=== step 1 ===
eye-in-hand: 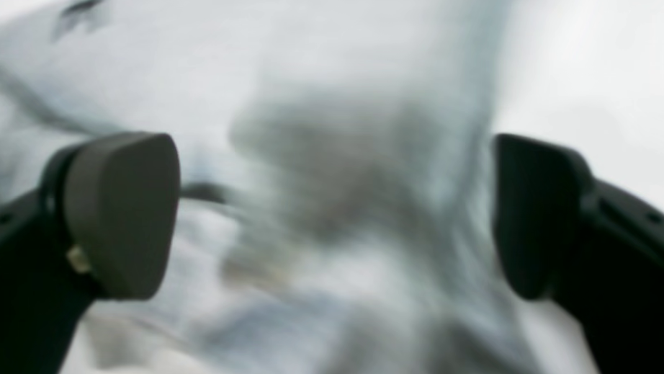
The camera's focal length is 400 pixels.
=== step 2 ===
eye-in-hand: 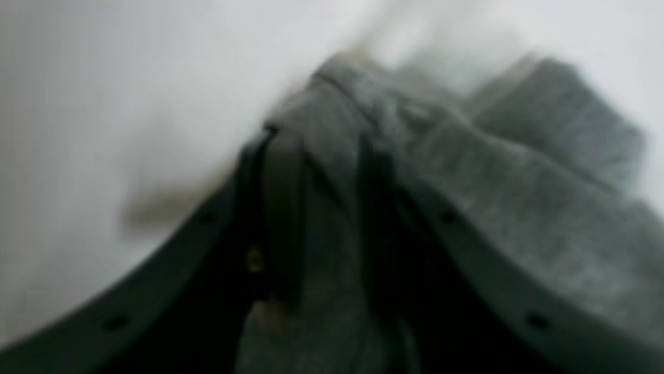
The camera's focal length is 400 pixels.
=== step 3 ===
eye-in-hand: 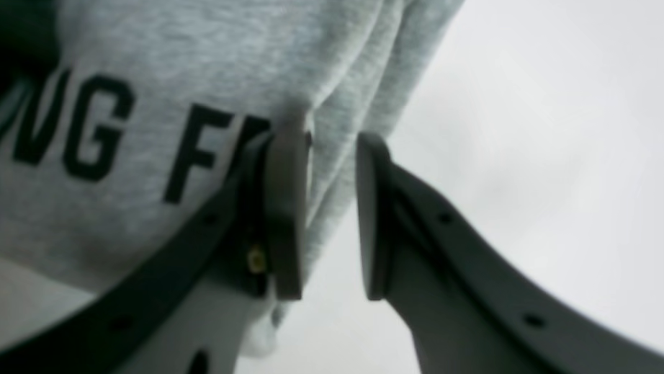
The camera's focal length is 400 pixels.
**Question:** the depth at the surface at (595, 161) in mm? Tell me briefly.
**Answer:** Around 178 mm.

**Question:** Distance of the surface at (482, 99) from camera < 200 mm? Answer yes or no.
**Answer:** Yes.

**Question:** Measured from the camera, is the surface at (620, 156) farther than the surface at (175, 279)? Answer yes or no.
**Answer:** Yes.

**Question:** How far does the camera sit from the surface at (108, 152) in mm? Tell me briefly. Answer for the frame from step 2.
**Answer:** Approximately 131 mm.

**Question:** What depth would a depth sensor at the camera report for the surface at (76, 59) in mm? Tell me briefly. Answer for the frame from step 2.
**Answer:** Roughly 127 mm.

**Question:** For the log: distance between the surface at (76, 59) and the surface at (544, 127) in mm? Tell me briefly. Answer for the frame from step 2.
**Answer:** They're about 153 mm apart.

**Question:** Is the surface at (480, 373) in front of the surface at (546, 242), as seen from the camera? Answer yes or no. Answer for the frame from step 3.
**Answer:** Yes.

